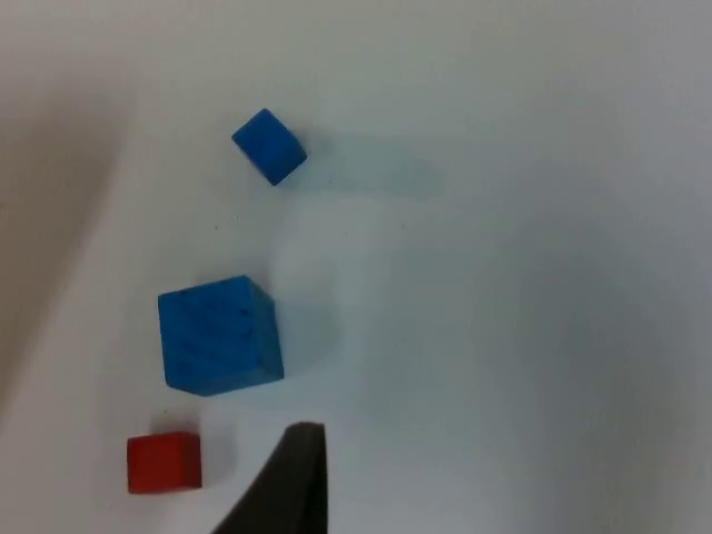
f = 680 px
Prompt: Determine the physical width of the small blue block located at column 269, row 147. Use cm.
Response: In reality, the small blue block located at column 269, row 147 is 3.9 cm wide.

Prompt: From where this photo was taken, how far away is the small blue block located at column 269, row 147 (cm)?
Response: Seen from the camera, the small blue block located at column 269, row 147 lies at a depth of 39.8 cm.

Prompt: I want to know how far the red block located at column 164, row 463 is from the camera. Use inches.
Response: Seen from the camera, the red block located at column 164, row 463 lies at a depth of 13.9 in.

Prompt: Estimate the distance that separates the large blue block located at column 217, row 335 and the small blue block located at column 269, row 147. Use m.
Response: A straight line from the large blue block located at column 217, row 335 to the small blue block located at column 269, row 147 would be 0.120 m long.

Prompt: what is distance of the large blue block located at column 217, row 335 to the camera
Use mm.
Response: The range from the camera to the large blue block located at column 217, row 335 is 346 mm.

